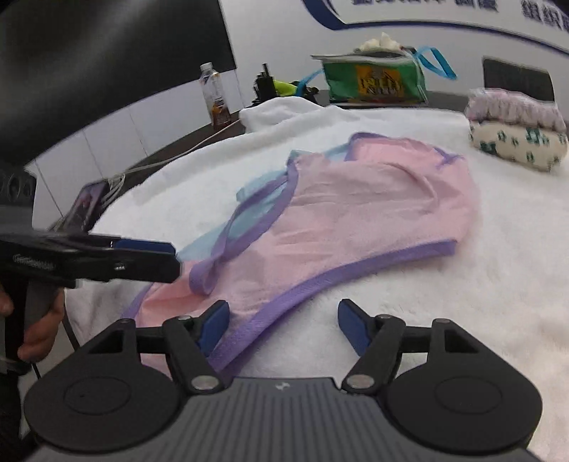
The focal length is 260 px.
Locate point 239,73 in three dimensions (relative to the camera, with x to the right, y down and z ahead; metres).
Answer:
(-0.439, -1.675, 2.263)

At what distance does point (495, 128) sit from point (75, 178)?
6.751 feet

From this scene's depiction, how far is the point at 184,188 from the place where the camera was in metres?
0.386

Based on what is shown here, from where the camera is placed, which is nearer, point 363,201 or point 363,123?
point 363,201

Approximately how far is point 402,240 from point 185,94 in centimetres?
229.5

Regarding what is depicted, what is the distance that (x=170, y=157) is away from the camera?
0.599 meters

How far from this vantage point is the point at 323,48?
6.925ft

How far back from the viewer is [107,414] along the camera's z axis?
38 millimetres

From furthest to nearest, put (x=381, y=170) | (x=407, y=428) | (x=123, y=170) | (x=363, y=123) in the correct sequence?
(x=123, y=170), (x=363, y=123), (x=381, y=170), (x=407, y=428)

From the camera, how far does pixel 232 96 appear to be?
2.294 meters

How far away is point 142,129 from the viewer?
1.690m

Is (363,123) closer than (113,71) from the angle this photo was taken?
Yes

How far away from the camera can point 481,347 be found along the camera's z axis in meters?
0.065

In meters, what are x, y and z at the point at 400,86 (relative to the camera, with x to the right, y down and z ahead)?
(0.294, -0.387, 0.544)

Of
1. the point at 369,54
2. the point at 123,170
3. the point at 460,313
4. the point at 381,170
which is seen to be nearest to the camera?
the point at 460,313

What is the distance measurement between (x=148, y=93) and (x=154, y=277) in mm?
2097

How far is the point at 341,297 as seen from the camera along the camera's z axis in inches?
6.70

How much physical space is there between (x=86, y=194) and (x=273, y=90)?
0.621m

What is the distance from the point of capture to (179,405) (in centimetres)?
4.8

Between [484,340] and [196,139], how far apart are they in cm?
75.7

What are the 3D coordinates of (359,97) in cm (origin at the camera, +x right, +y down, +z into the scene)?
(20.4, -38.5, 62.3)

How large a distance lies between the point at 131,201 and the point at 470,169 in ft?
1.619

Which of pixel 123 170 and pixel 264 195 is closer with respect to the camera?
pixel 264 195
